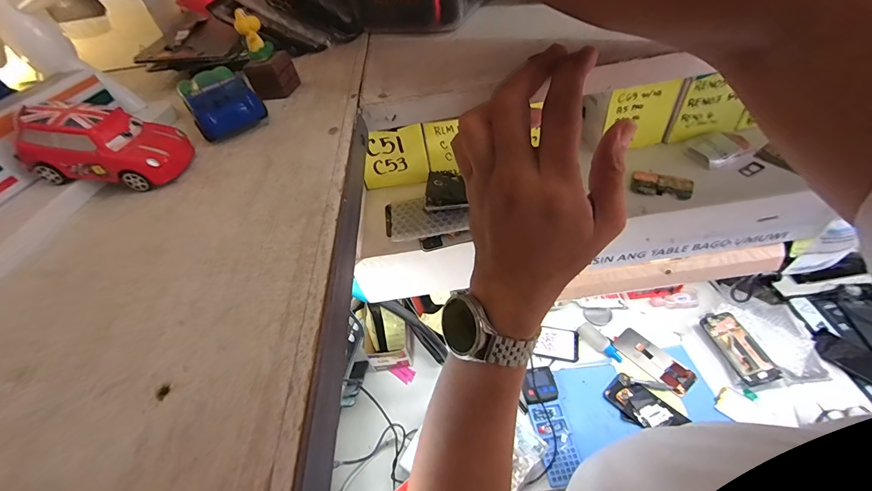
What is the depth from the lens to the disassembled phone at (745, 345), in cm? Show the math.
Edge pixels: (709, 314), (767, 383)
True size across the line of sight ≈ 20.0 cm
Size in pixels = √((767 - 709)² + (383 - 314)²) = 90 px
Focal length ≈ 370 px
Distance from the camera = focal length × true size / size in pixels = 370 × 20.0 / 90 = 82.2 cm
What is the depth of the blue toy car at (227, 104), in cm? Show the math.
Edge pixels: (203, 71), (238, 134)
True size across the line of sight ≈ 4.5 cm
Size in pixels = √((238 - 203)² + (134 - 71)²) = 72 px
Distance from the camera = focal length × true size / size in pixels = 370 × 4.5 / 72 = 23.1 cm
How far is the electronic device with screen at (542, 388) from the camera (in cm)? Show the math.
Edge pixels: (540, 366), (540, 403)
True size across the line of sight ≈ 8.2 cm
Size in pixels = 403 - 366 = 37 px
Distance from the camera = focal length × true size / size in pixels = 370 × 8.2 / 37 = 82.0 cm
